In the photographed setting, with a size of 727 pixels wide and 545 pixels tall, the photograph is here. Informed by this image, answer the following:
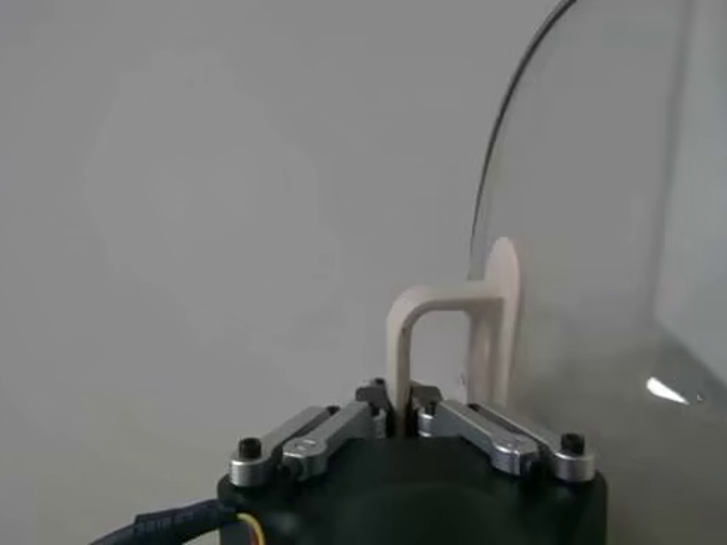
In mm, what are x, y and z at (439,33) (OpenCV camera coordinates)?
(79, -250, 508)

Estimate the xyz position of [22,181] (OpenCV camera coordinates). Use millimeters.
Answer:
(-429, -115, 614)

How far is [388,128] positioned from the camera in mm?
546

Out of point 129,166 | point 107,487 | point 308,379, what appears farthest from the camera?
point 107,487

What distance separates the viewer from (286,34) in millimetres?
525

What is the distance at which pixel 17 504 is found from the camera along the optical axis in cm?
80.7

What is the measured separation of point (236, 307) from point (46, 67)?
35.5 centimetres

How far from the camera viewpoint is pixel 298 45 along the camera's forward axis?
52.8 cm

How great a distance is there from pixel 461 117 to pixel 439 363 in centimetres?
31.1

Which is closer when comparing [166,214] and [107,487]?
[166,214]

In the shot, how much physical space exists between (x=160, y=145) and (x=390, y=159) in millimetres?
274

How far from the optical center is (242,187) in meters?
0.589

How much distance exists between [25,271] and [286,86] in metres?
0.440

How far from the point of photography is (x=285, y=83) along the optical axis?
543 millimetres

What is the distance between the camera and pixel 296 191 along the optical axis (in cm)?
58.3

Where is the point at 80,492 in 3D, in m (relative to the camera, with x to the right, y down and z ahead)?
(-0.464, 0.360, 0.794)

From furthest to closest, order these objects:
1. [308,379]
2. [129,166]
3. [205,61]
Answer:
[308,379] → [129,166] → [205,61]

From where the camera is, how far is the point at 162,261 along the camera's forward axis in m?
0.635

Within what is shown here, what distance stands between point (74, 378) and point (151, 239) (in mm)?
266

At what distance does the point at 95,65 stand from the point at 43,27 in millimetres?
67

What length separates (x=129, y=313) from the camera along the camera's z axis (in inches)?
26.30

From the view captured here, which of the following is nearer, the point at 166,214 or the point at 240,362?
the point at 166,214
